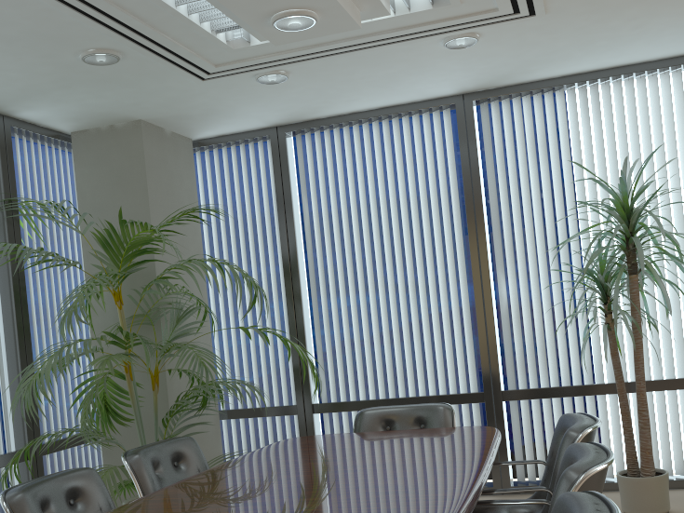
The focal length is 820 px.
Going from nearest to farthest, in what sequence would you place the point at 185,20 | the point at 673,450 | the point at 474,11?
the point at 185,20, the point at 474,11, the point at 673,450

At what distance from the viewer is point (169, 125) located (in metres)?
6.38

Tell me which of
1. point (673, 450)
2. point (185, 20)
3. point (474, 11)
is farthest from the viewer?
point (673, 450)

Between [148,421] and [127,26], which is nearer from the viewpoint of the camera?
[127,26]

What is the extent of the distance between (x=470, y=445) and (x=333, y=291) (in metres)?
2.82

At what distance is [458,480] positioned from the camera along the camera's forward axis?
3175mm

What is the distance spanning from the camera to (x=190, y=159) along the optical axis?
681 cm

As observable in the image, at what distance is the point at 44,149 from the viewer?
6306mm

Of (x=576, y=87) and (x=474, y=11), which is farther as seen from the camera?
(x=576, y=87)

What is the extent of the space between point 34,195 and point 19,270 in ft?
2.45

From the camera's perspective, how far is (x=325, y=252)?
6.72 m

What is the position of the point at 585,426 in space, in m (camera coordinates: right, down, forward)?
(1.08, 0.75, 3.57)

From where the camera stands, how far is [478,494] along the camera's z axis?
3020 millimetres

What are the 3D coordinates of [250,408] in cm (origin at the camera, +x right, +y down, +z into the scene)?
(-75, 126, 673)

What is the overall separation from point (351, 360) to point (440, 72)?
234 cm

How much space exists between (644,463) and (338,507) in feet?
9.49

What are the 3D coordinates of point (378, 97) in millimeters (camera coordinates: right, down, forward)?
(270, -1168, 6157)

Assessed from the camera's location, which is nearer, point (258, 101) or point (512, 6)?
point (512, 6)

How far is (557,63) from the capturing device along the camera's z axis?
18.9ft

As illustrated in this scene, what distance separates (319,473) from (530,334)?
2.96 metres

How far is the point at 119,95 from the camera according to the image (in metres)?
5.51

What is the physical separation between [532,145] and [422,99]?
901 mm

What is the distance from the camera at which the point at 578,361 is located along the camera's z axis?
19.8ft
